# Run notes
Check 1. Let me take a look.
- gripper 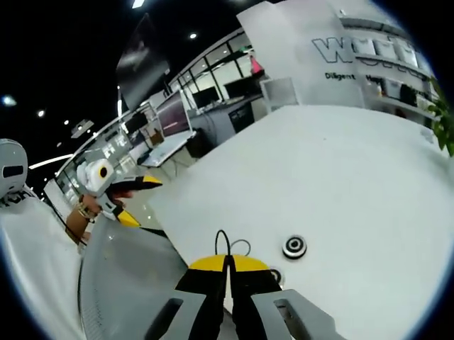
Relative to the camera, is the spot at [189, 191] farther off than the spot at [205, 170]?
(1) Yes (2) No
2
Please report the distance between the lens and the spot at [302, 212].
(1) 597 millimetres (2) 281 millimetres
2
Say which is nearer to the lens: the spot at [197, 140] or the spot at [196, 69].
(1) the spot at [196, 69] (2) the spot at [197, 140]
2
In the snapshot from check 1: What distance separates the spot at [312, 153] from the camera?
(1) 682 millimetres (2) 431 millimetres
2
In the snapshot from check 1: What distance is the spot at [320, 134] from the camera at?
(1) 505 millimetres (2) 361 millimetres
1
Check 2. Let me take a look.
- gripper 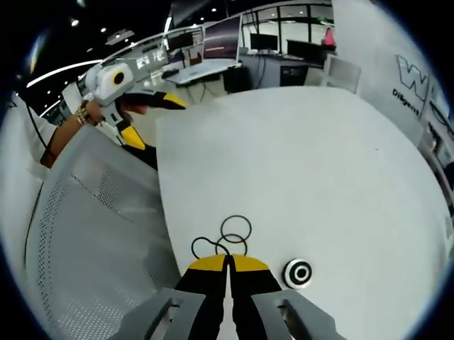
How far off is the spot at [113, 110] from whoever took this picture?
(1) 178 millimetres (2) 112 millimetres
1
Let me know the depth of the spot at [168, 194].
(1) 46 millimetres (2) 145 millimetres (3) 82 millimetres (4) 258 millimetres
4
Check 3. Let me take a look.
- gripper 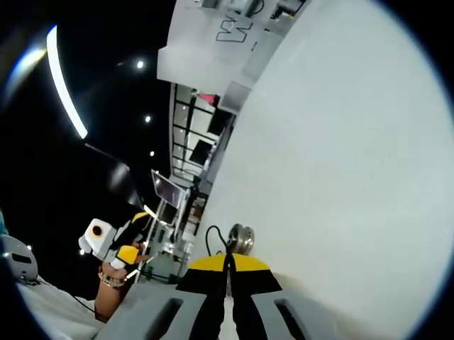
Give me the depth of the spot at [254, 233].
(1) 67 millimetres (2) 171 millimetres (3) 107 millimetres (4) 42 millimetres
2
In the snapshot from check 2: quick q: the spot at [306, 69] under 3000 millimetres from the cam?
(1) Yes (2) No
1
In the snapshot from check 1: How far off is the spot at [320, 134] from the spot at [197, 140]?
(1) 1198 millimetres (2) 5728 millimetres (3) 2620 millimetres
3
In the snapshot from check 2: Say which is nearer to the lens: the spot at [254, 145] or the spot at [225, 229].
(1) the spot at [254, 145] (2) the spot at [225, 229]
2
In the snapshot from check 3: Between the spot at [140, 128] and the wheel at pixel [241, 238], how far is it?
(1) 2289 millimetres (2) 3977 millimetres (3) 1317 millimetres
2
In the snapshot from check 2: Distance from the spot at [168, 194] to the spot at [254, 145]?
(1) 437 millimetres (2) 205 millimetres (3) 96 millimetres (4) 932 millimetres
2
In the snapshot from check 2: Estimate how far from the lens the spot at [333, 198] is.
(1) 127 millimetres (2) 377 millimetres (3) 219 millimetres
3
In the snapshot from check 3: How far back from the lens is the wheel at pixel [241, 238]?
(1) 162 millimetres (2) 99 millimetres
1
